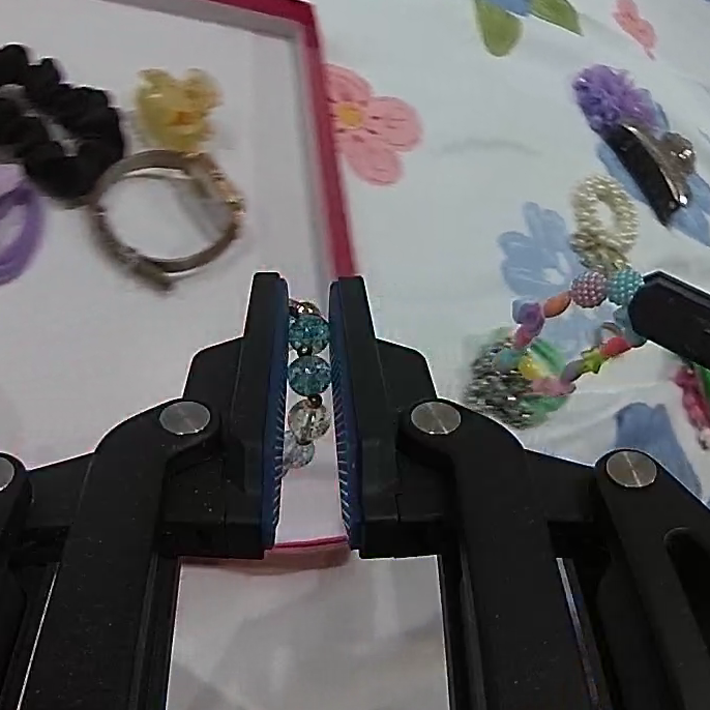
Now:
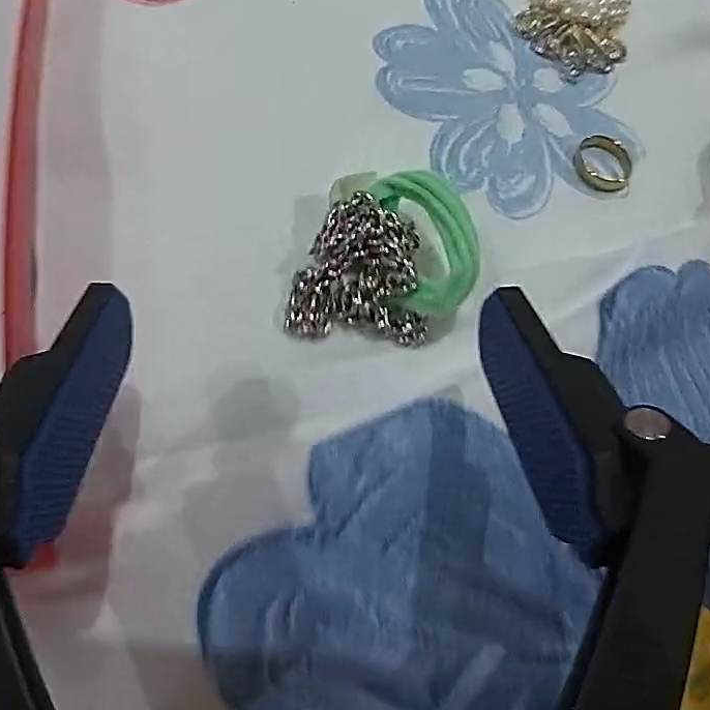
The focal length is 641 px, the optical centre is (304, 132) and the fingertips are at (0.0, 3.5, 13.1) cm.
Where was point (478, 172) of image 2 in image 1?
[548, 336]
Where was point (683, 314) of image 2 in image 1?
[653, 433]
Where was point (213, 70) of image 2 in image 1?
[414, 243]
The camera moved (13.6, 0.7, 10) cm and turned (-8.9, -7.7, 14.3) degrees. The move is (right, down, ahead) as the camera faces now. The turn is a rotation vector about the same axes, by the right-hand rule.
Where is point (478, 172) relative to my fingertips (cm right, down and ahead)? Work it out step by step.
In image 1: (548, 336)
Lens distortion: too large to triangulate
Depth ≈ 20.8 cm
Right of the camera ≈ 5.8 cm
Down from the camera ≈ 1.3 cm
From the fingertips = (right, down, depth) - fingertips = (5.8, 1.3, 20.8) - (0.0, 3.5, 13.1) = (5.8, -2.2, 7.7) cm
Would the fingertips close on that exact spot? no
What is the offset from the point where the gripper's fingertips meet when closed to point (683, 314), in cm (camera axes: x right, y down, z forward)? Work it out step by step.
In image 1: (653, 433)
Lens distortion: too large to triangulate
Depth ≈ 17.0 cm
Right of the camera ≈ 12.0 cm
Down from the camera ≈ 5.7 cm
From the fingertips = (right, down, depth) - fingertips = (12.0, 5.7, 17.0) - (0.0, 3.5, 13.1) = (12.0, 2.2, 3.9) cm
Would the fingertips close on that exact spot? no
